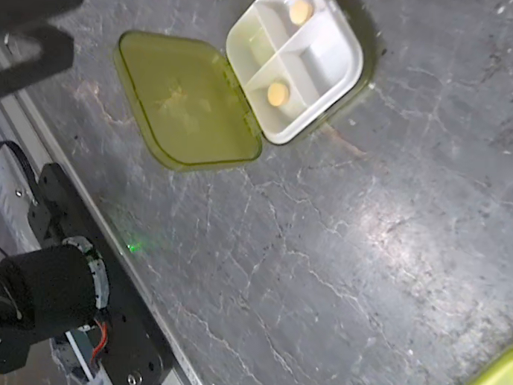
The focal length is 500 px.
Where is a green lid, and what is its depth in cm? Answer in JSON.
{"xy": [196, 122], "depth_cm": 24.4}
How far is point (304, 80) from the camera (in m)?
0.24
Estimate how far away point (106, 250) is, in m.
0.40
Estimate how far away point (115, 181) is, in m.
0.39
